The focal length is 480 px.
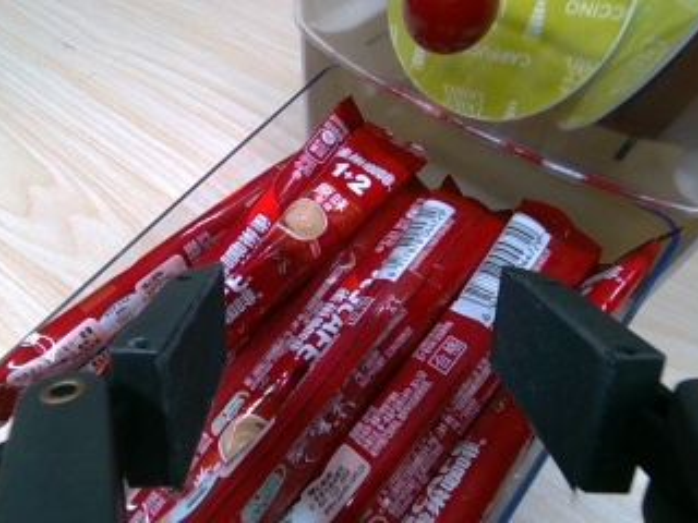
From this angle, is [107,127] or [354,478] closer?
[354,478]

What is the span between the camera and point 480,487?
103 mm

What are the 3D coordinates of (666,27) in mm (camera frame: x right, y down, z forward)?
(58, -43, 90)

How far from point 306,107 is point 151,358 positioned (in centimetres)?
13.1

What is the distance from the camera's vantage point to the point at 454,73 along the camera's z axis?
117 mm

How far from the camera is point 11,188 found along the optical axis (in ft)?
0.790

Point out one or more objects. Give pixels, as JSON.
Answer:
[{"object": "clear plastic tray", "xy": [212, 168]}]

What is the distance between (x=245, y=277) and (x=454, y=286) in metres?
0.056

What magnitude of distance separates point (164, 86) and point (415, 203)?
0.218m

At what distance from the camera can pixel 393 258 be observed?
0.131 m

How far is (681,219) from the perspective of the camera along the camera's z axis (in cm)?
11.6

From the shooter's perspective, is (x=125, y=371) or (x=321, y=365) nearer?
(x=125, y=371)

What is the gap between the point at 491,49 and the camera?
11.0cm

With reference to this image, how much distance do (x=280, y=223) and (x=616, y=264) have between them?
0.294ft

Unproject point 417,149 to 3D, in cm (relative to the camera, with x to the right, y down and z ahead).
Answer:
(2.3, -3.8, 16.2)

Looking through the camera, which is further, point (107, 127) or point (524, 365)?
point (107, 127)

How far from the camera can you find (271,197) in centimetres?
14.8

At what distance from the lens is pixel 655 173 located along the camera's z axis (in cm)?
11.3
